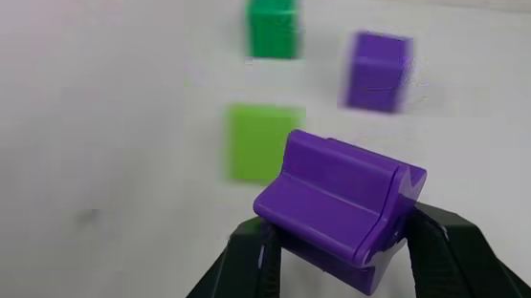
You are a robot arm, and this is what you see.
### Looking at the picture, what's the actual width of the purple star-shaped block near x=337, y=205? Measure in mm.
Looks like 35 millimeters.

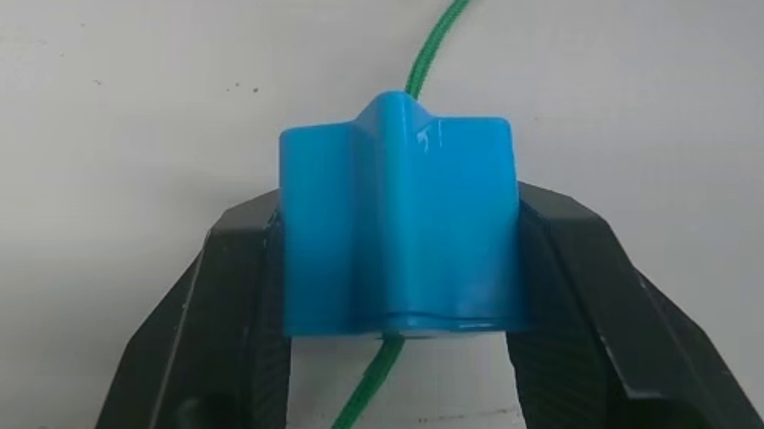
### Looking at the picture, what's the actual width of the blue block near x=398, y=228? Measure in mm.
Looks like 32 millimeters.

